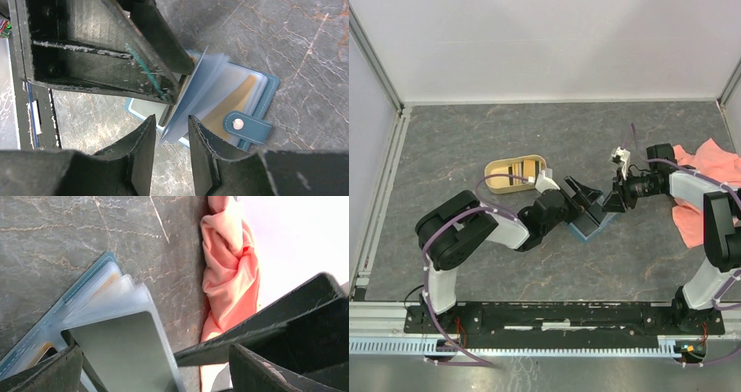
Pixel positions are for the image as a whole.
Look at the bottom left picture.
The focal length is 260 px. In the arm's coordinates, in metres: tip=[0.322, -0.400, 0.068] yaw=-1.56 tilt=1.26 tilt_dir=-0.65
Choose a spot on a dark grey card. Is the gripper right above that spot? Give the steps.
Dark grey card: pixel (124, 371)
Where the gripper would land: (146, 350)
Gap right in the image ≈ 0.001 m
Gap up in the image ≈ -0.015 m
Image right, in the arm's axes = (cos(yaw), sin(yaw)) = (cos(-1.56), sin(-1.56)) = (0.011, -1.000)
Image up, in the arm's axes = (-sin(yaw), cos(yaw)) = (1.000, 0.011)
Move = gap right × image right + gap up × image up = 0.001 × (0.011, -1.000) + (-0.015) × (1.000, 0.011) = (-0.015, -0.001) m
Goal = tip + move = (0.322, -0.400) + (-0.015, -0.001) = (0.307, -0.401) m
Length of the move = √((-0.015)² + (-0.001)²) = 0.015 m
Lined up (within 0.02 m)? 0.015 < 0.02, so yes
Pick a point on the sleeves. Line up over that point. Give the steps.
Sleeves: pixel (105, 289)
Where the gripper would land: (146, 350)
Gap right in the image ≈ 0.001 m
Gap up in the image ≈ 0.038 m
Image right, in the arm's axes = (cos(yaw), sin(yaw)) = (cos(-1.56), sin(-1.56)) = (0.011, -1.000)
Image up, in the arm's axes = (-sin(yaw), cos(yaw)) = (1.000, 0.011)
Move = gap right × image right + gap up × image up = 0.001 × (0.011, -1.000) + 0.038 × (1.000, 0.011) = (0.038, -0.001) m
Goal = tip + move = (0.322, -0.400) + (0.038, -0.001) = (0.360, -0.401) m
Length of the move = √(0.038² + (-0.001)²) = 0.038 m
Lined up before the move (within 0.02 m)? 0.038 ≥ 0.02, so no
